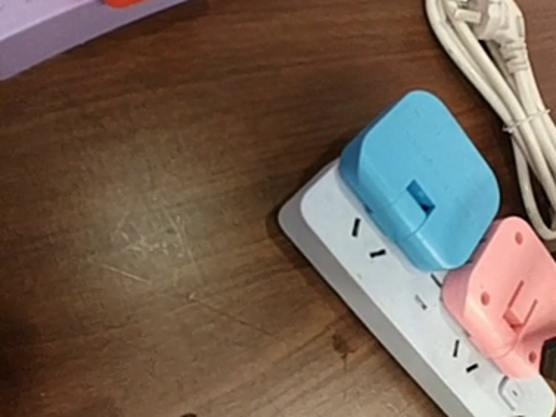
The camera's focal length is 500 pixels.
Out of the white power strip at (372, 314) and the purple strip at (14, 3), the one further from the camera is the white power strip.
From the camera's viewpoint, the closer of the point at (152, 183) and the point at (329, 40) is the point at (152, 183).
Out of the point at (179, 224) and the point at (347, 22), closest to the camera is the point at (179, 224).
